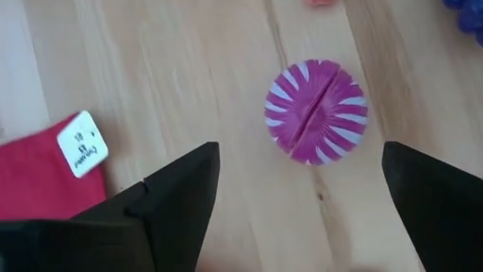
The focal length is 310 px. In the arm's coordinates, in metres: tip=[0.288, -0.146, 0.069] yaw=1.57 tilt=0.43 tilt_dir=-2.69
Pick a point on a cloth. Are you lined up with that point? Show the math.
Cloth: pixel (26, 187)
Spot straight below the gripper: (313, 147)
Offset right in the picture: about -0.222 m
Offset up in the picture: about -0.038 m
Picture right, in the arm's axes = (cos(yaw), sin(yaw)) = (cos(1.57), sin(1.57)) = (0.001, 1.000)
Picture up, in the arm's axes = (-sin(yaw), cos(yaw)) = (-1.000, 0.001)
Move = offset right * picture right + offset up * picture up = -0.222 * (0.001, 1.000) + (-0.038) * (-1.000, 0.001) = (0.038, -0.222) m
New position = tip + move = (0.288, -0.146) + (0.038, -0.222) = (0.326, -0.368) m
Distance to move = sqrt(0.038^2 + (-0.222)^2) = 0.225 m
Lined up (within 0.02 m)? 0.225 >= 0.02, so no
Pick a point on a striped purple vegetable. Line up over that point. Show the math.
Striped purple vegetable: pixel (316, 107)
Spot straight below the gripper: (313, 147)
Offset right in the picture: about 0.002 m
Offset up in the picture: about 0.019 m
Picture right, in the arm's axes = (cos(yaw), sin(yaw)) = (cos(1.57), sin(1.57)) = (0.001, 1.000)
Picture up, in the arm's axes = (-sin(yaw), cos(yaw)) = (-1.000, 0.001)
Move = offset right * picture right + offset up * picture up = 0.002 * (0.001, 1.000) + 0.019 * (-1.000, 0.001) = (-0.019, 0.002) m
New position = tip + move = (0.288, -0.146) + (-0.019, 0.002) = (0.269, -0.144) m
Distance to move = sqrt((-0.019)^2 + 0.002^2) = 0.019 m
Already lined up (within 0.02 m)? 0.019 < 0.02, so yes
